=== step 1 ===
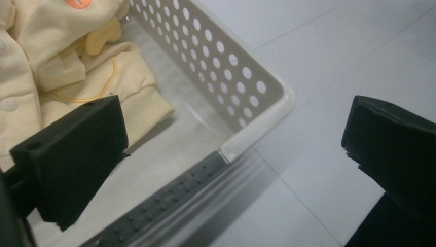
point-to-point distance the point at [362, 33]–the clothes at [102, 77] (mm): 355
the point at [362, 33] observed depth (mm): 327
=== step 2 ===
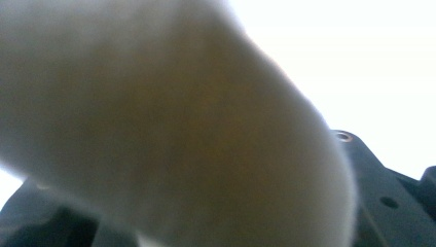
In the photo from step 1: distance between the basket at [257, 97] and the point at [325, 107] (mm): 123
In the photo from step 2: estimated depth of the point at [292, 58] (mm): 251
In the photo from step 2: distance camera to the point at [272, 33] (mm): 261
